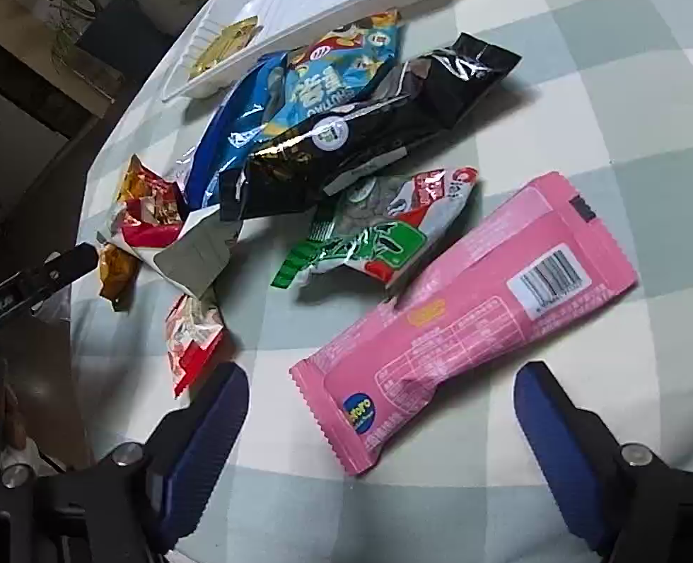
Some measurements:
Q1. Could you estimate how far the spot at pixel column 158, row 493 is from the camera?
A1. 6.8 cm

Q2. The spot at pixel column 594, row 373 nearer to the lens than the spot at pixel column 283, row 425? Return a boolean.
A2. true

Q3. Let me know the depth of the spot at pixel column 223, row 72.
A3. 32.1 cm

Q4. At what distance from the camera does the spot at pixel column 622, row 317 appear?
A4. 11.7 cm

